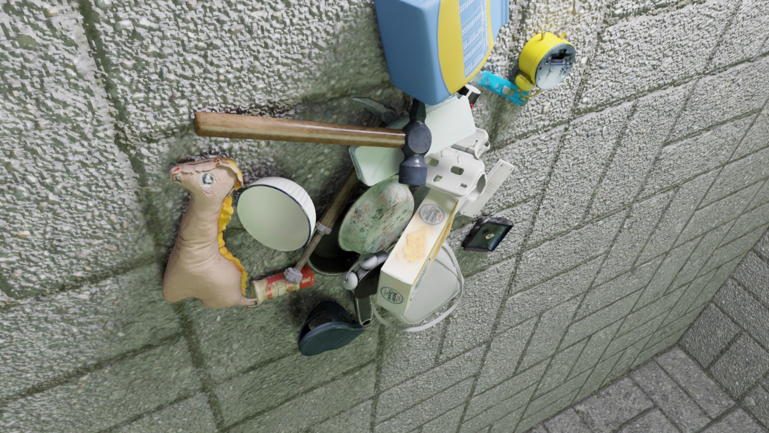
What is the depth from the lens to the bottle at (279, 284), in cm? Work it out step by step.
Edges: (254, 293), (313, 273)
Real size across the line of sight ≈ 10.9 cm
Size in pixels = sqrt((313 - 254)^2 + (293 - 273)^2) = 62 px
Focal length ≈ 550 px
Distance from the camera = focal length * real size / size in pixels = 550 * 10.9 / 62 = 96.7 cm
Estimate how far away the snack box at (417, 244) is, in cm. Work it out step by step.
Edges: (446, 193), (383, 308)
Real size across the line of sight ≈ 22.4 cm
Size in pixels = sqrt((446 - 383)^2 + (308 - 193)^2) = 131 px
Distance from the camera = focal length * real size / size in pixels = 550 * 22.4 / 131 = 94.0 cm
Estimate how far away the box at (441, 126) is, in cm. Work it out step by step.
Edges: (355, 169), (470, 108)
Real size across the line of sight ≈ 19.6 cm
Size in pixels = sqrt((470 - 355)^2 + (169 - 108)^2) = 130 px
Distance from the camera = focal length * real size / size in pixels = 550 * 19.6 / 130 = 82.9 cm
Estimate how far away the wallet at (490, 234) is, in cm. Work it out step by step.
Edges: (461, 246), (513, 222)
Real size across the line of sight ≈ 12.5 cm
Size in pixels = sqrt((513 - 461)^2 + (246 - 222)^2) = 57 px
Distance from the camera = focal length * real size / size in pixels = 550 * 12.5 / 57 = 120.6 cm
